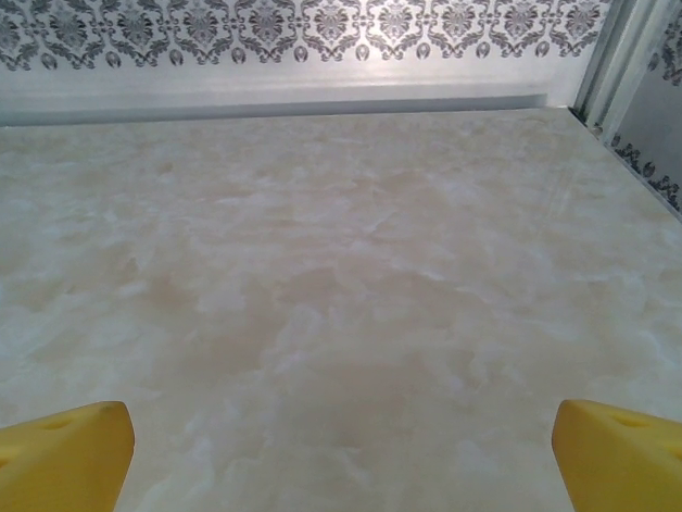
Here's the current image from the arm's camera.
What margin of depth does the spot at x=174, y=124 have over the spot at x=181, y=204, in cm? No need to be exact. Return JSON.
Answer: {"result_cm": 9}
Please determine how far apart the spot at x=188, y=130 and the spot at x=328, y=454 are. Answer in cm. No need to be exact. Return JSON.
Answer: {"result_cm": 32}
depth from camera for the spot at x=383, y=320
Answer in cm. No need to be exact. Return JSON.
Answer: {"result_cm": 23}
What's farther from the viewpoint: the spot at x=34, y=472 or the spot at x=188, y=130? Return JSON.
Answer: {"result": "spot at x=188, y=130"}
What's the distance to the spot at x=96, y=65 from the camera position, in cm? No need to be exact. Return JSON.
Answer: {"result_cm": 41}
